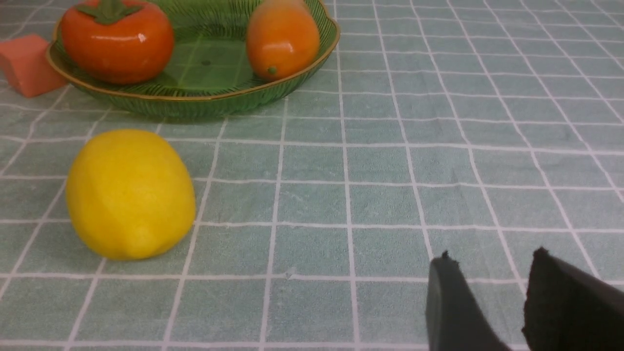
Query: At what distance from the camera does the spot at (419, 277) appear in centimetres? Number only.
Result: 25.7
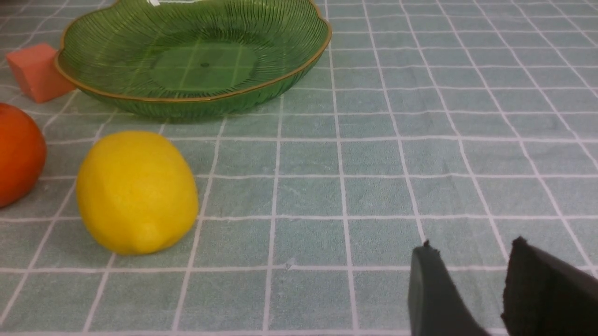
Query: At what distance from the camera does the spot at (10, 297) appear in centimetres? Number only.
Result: 24.2
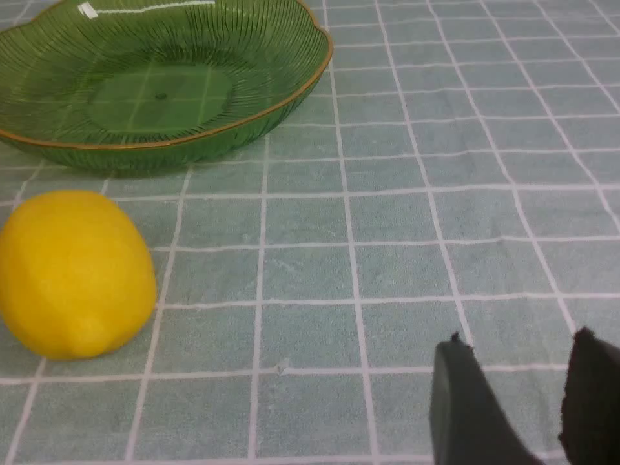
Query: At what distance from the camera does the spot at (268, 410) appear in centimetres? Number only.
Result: 24.3
